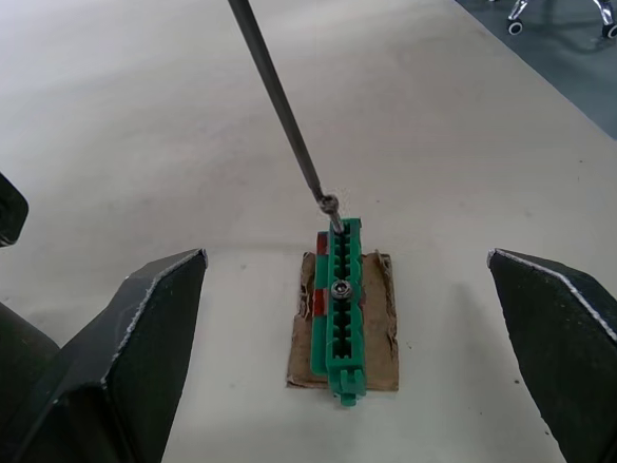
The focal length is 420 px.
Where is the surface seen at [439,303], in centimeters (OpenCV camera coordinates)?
(3.7, 2.0, 11.8)

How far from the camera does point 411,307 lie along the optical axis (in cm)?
11.9

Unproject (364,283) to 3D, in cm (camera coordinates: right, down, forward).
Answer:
(1.6, 1.5, 12.1)

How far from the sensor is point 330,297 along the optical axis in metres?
0.11

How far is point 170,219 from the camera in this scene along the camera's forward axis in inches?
6.10

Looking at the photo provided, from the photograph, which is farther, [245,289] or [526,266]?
[245,289]

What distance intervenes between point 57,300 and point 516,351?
13.7cm

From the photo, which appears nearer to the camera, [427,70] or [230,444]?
[230,444]

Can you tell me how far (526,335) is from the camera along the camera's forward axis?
84 mm

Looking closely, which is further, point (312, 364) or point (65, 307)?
point (65, 307)

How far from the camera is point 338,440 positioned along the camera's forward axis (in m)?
0.10

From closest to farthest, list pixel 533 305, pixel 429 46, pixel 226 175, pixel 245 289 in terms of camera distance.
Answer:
pixel 533 305 → pixel 245 289 → pixel 226 175 → pixel 429 46

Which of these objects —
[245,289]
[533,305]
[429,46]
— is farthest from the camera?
[429,46]

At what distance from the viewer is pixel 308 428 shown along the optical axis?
4.01 inches

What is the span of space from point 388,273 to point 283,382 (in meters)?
0.04

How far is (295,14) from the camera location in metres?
0.26

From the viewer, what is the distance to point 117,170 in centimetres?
17.9

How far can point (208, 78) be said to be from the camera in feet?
0.73

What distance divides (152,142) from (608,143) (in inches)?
7.31

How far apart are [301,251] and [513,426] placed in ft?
0.25

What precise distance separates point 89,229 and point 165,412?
0.11 metres

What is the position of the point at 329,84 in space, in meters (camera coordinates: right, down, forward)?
(0.010, -0.071, 0.203)
